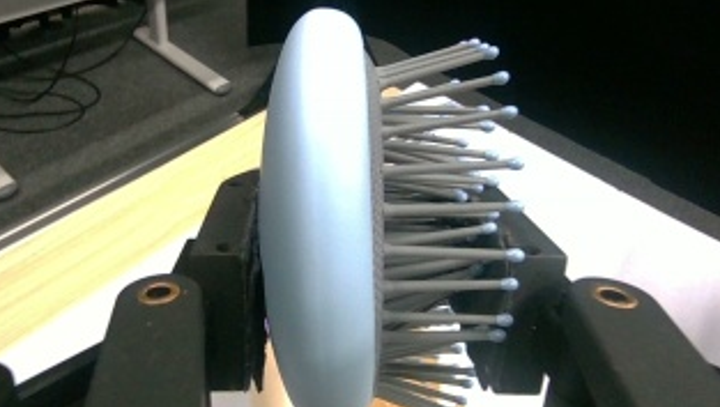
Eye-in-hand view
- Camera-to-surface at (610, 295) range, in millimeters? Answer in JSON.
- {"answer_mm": 77}
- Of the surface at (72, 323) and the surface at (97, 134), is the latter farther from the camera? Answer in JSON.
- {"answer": true}
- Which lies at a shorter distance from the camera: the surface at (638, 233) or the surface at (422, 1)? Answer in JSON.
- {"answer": "surface at (638, 233)"}
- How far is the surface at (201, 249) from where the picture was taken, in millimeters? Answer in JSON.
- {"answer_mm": 74}
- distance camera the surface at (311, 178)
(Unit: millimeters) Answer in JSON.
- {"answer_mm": 68}
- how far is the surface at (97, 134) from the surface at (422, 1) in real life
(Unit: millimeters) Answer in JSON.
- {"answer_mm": 1019}
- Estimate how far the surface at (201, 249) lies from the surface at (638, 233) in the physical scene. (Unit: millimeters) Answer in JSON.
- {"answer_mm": 507}
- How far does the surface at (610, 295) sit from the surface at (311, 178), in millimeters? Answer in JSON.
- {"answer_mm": 47}
